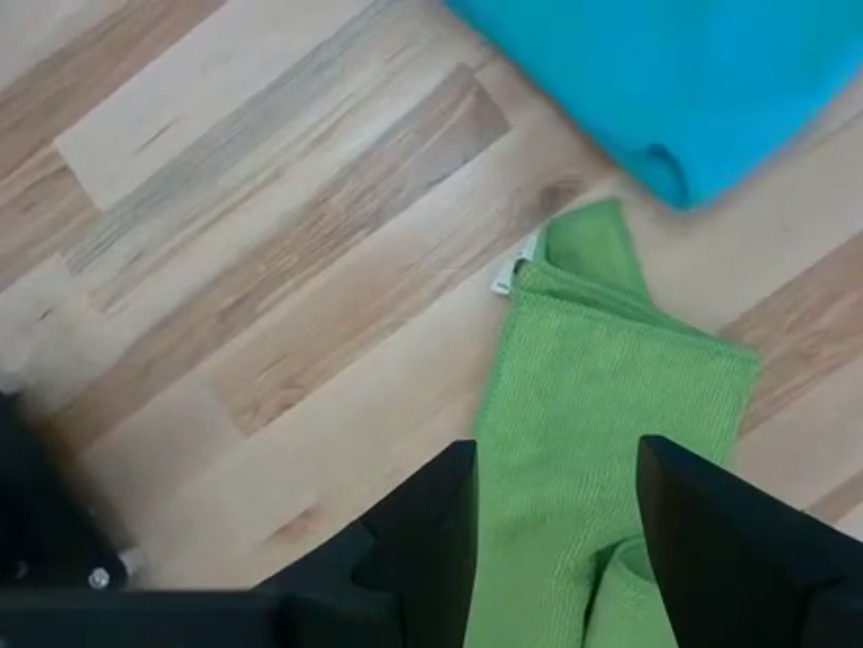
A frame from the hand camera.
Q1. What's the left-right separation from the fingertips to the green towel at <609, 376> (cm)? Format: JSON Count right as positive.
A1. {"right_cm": 3.9}

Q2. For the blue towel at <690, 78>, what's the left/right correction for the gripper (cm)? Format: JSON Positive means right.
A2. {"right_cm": 7.6}

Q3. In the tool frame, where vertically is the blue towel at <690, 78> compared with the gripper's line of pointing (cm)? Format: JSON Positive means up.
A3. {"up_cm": 7.7}

